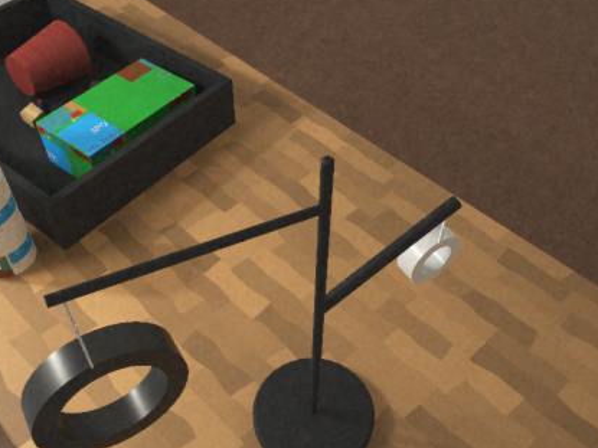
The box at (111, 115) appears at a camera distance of 0.841 metres.
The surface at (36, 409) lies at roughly 0.403 metres from the camera.
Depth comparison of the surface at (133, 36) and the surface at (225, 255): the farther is the surface at (133, 36).
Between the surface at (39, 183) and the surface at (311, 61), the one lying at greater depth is the surface at (311, 61).
